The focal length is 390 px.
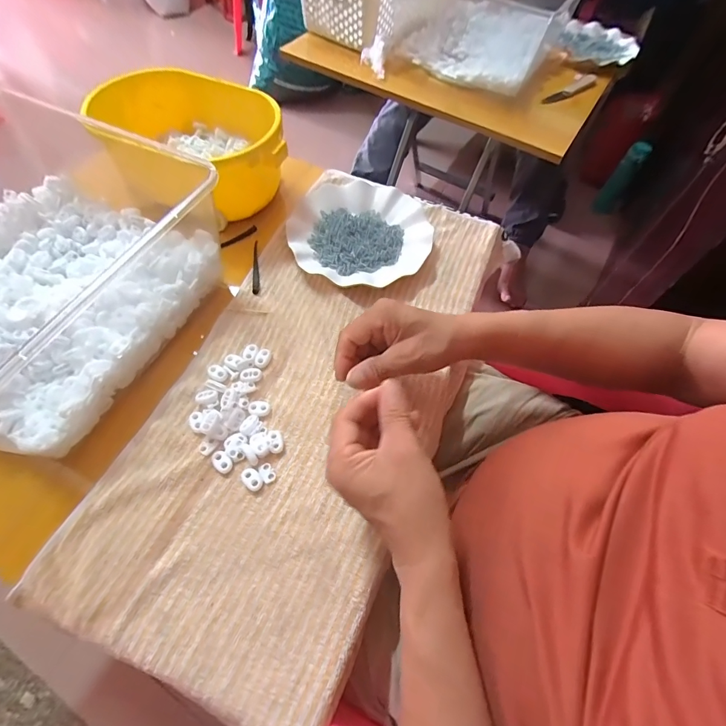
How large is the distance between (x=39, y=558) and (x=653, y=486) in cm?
45.9

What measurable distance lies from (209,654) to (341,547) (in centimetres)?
12.3

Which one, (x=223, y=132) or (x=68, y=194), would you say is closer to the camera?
(x=68, y=194)

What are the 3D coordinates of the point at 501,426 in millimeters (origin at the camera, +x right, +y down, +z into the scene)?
(164, 76, 455)

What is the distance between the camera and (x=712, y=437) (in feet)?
0.799

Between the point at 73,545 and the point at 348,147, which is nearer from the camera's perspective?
the point at 73,545

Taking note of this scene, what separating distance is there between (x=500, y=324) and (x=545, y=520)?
178 millimetres

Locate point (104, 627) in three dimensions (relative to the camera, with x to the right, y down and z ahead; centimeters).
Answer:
(-20.1, 20.6, 29.8)

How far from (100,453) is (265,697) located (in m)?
0.286

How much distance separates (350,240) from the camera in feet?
1.643

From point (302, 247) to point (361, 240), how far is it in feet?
0.255

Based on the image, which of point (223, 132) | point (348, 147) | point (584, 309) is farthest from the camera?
point (348, 147)

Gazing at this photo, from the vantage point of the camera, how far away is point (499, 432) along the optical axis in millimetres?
455

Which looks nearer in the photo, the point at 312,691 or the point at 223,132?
the point at 312,691

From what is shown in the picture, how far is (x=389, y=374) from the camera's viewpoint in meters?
0.334

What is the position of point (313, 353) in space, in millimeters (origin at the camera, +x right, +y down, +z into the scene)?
(-55, -10, 427)

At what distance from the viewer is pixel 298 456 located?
0.371 m

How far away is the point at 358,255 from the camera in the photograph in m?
0.491

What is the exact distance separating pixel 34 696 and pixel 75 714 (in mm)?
87

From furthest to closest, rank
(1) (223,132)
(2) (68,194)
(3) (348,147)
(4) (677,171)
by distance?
(3) (348,147) → (4) (677,171) → (1) (223,132) → (2) (68,194)

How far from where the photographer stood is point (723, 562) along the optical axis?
0.635 ft

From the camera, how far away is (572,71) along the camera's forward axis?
0.826 m

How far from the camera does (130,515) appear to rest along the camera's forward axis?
0.339 meters
